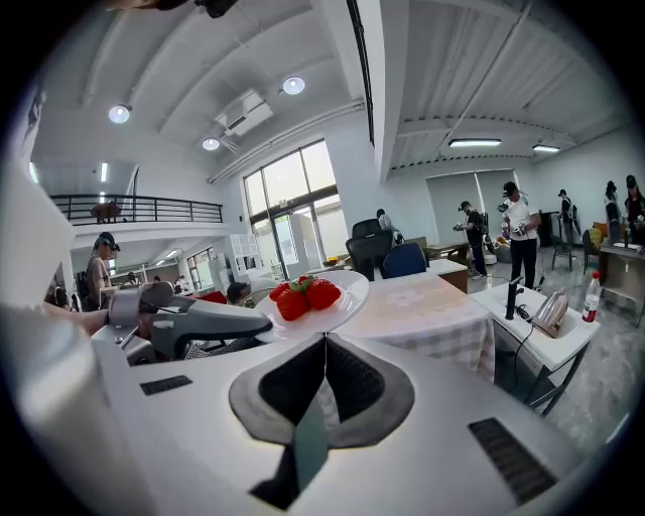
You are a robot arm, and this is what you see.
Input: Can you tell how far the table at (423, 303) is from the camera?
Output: Close to 54.7 cm.
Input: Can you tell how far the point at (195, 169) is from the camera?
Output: Close to 408.7 cm.
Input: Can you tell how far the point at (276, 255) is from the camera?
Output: Close to 505.6 cm.
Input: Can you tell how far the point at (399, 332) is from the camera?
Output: Close to 42.0 cm.
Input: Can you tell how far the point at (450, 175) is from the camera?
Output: Close to 318.0 cm.
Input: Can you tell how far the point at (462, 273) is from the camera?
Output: Close to 129.0 cm.
